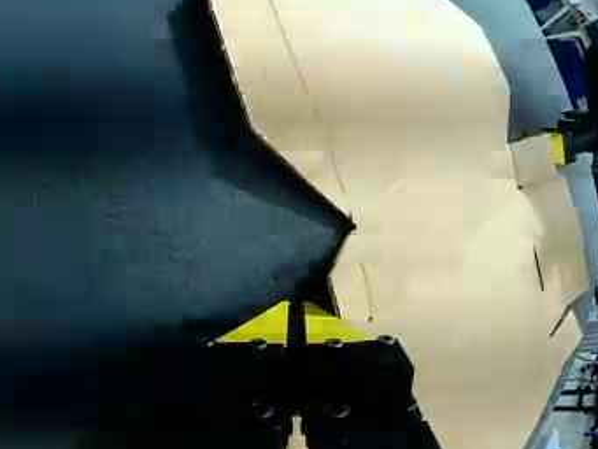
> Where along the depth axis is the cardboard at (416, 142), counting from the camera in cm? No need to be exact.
18
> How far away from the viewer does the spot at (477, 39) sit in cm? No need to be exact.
26
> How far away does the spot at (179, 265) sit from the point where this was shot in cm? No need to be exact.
10
